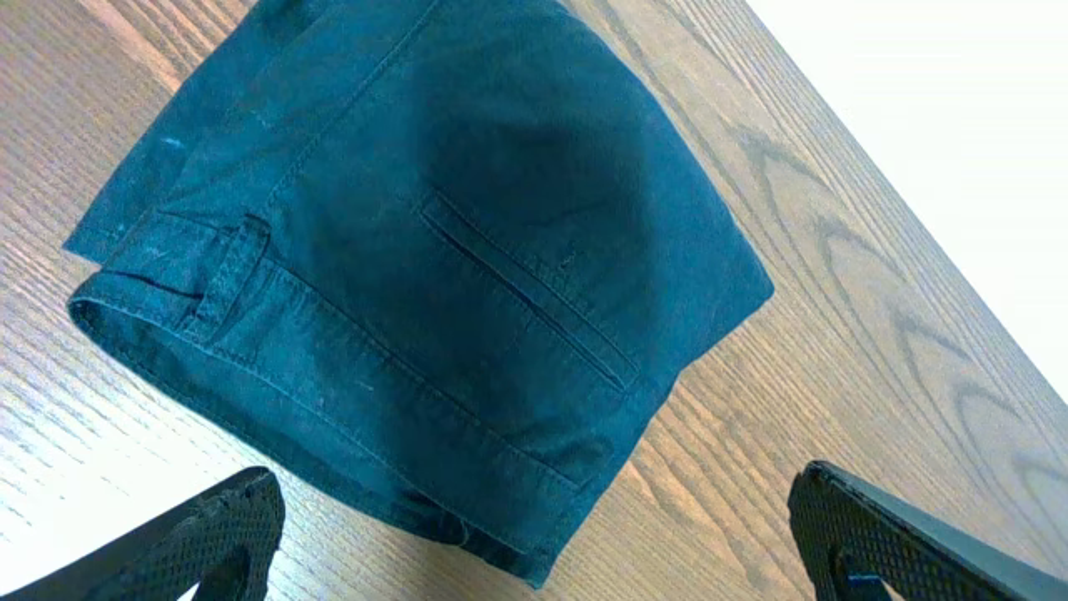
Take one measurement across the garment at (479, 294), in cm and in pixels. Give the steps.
Real size ~ 27.1 cm
Edges: (198, 71), (645, 425)
Size in pixels = sqrt((645 - 198)**2 + (425 - 71)**2) = 570 px
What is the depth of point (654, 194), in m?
0.285
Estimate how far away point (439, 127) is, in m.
0.238
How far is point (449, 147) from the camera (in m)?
0.239
